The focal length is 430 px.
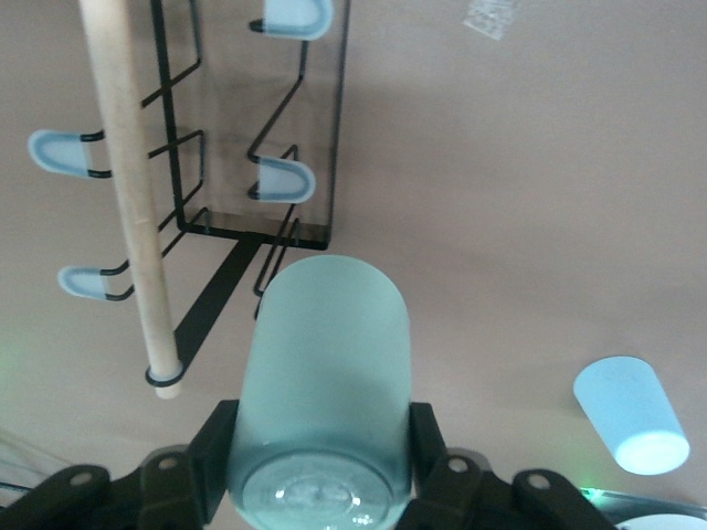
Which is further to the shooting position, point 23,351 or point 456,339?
point 23,351

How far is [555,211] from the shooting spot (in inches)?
13.38

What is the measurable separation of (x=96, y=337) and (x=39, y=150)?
1.096 feet

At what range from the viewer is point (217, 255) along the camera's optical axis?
0.388m

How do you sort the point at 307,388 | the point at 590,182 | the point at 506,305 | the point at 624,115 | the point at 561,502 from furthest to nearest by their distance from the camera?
the point at 506,305 → the point at 590,182 → the point at 624,115 → the point at 307,388 → the point at 561,502

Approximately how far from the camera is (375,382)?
0.452ft

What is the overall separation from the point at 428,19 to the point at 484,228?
0.161 meters

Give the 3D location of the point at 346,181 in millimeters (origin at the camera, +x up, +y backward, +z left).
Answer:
(68, -343, 8)

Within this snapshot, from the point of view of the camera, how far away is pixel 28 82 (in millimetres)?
324

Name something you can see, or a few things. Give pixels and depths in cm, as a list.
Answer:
- light blue cup (631, 415): 36.3 cm
- pale mint cup (325, 364): 13.7 cm

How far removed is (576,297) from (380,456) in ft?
1.055

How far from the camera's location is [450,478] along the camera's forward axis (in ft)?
0.350

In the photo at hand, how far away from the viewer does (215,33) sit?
29.5 cm

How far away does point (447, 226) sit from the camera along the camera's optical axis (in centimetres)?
35.5

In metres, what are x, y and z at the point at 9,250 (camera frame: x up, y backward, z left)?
(0.016, -0.408, 0.334)

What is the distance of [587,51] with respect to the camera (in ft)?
0.921

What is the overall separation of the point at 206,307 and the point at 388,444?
0.629 feet

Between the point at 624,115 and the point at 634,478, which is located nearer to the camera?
the point at 624,115
